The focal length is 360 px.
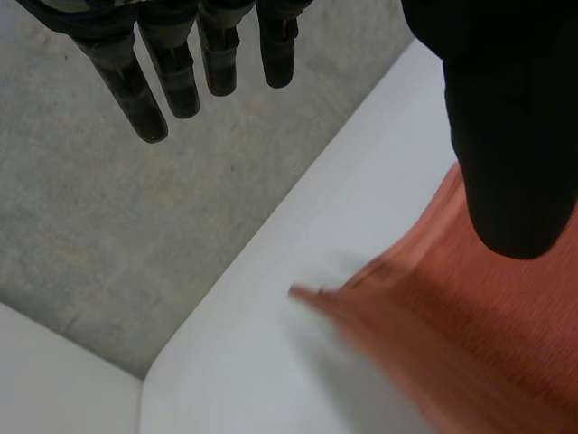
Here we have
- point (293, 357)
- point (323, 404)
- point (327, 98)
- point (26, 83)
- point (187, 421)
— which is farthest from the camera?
point (327, 98)

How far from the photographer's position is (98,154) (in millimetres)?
518

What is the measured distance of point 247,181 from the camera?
23.50 inches

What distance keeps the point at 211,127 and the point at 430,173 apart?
36.3cm

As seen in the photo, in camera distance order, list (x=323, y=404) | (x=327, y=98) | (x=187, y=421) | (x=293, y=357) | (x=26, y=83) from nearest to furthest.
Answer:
1. (x=323, y=404)
2. (x=293, y=357)
3. (x=187, y=421)
4. (x=26, y=83)
5. (x=327, y=98)

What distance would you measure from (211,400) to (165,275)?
0.261 m

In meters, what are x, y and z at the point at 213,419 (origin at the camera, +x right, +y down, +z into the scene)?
(-0.072, 0.189, 0.333)

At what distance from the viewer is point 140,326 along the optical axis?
1.863ft

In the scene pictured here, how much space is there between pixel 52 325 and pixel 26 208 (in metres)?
0.178

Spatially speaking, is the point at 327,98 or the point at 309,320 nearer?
the point at 309,320

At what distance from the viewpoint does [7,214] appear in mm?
489

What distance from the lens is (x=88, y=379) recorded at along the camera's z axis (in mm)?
472

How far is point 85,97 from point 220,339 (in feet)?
1.278

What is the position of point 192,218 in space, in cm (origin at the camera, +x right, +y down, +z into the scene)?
(-15.7, -0.3, 57.5)

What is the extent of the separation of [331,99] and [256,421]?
1.707 ft

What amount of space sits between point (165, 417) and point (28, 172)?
0.379 metres

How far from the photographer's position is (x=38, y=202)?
0.500 m

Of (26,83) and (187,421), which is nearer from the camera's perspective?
(187,421)

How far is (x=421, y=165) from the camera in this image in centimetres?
35.1

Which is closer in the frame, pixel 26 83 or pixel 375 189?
pixel 375 189

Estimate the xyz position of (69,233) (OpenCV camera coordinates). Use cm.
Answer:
(-32.4, 2.0, 51.8)

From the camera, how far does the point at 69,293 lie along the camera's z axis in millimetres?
528

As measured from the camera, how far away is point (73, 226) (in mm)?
519
